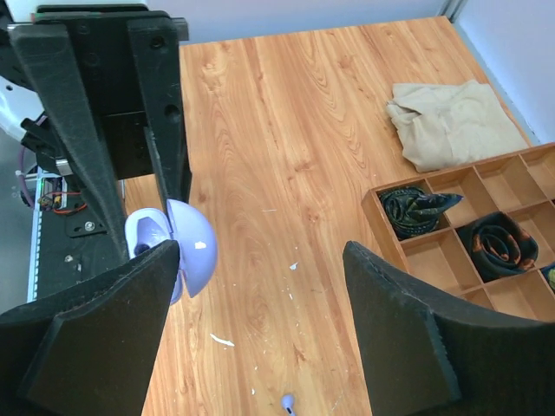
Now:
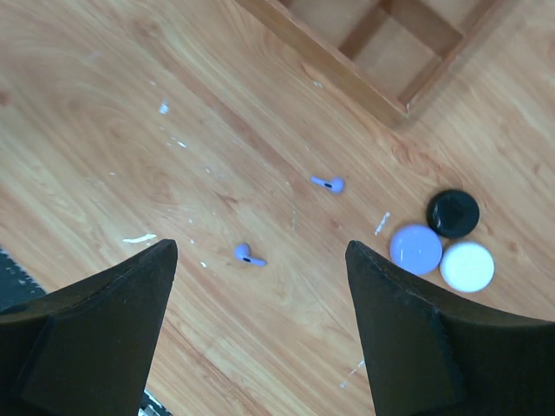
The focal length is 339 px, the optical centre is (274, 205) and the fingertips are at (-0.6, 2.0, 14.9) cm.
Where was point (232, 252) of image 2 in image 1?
[279, 396]
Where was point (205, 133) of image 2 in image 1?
[310, 299]
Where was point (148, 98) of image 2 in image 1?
[288, 254]
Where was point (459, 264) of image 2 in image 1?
out of view
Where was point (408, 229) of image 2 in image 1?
out of view
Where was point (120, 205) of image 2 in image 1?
[225, 309]
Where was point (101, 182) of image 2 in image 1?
[223, 285]
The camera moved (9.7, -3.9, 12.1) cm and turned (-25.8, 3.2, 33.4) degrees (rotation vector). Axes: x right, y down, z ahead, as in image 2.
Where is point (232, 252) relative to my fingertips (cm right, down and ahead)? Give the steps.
Same point in image 1: (279, 396)
Lens distortion: small
With the camera's turn undone = (279, 396) rotated by (25.8, -3.2, -33.4) degrees = (312, 209)
Parallax in x = 312 - 232 = 80 px
Pixels from centre = 312 - 274 = 38 px
Depth = (focal length * move right - pixels from centre * move ahead) / parallax = (339 * 9.7 - 38 * 12.1) / 80 = (3288.3 - 459.8) / 80 = 2828.5 / 80 = 35.4 cm
Right of the camera ≈ -4.5 cm
Down from the camera ≈ 4.8 cm
Offset = (right, down, depth) - fingertips = (-4.5, 4.8, 35.4) - (-0.6, 2.0, 14.9) = (-3.9, 2.8, 20.5) cm
Between the fingers? no
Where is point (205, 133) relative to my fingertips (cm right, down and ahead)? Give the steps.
Same point in image 1: (310, 299)
Lens distortion: small
With the camera's turn undone = (310, 299) rotated by (25.8, -3.2, -33.4) degrees = (293, 122)
Parallax in x = 293 - 205 = 88 px
Pixels from centre = 293 - 274 = 19 px
Depth = (focal length * move right - pixels from centre * move ahead) / parallax = (339 * 9.7 - 19 * 12.1) / 88 = (3288.3 - 229.9) / 88 = 3058.4 / 88 = 34.8 cm
Right of the camera ≈ -7.2 cm
Down from the camera ≈ -7.5 cm
Offset = (right, down, depth) - fingertips = (-7.2, -7.5, 34.8) - (-0.6, 2.0, 14.9) = (-6.6, -9.5, 19.9) cm
Between the fingers? no
